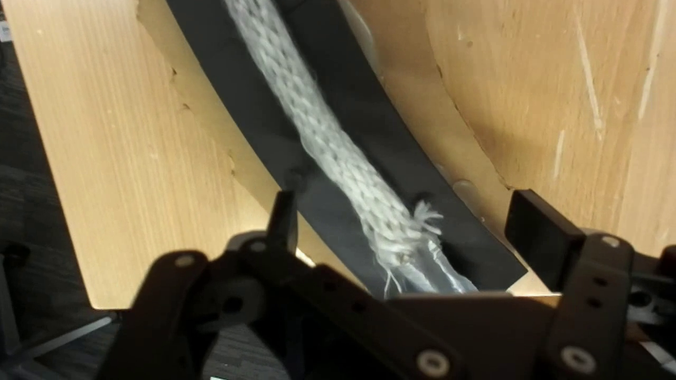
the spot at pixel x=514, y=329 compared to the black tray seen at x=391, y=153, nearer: The spot at pixel x=514, y=329.
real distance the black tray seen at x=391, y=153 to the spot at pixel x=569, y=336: 11 cm.
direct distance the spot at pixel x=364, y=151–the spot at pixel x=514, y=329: 10 cm.
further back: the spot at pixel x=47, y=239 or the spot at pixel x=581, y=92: The spot at pixel x=47, y=239.
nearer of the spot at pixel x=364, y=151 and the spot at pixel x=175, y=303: The spot at pixel x=175, y=303.
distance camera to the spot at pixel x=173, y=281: 10 cm.
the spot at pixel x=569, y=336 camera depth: 7 cm.
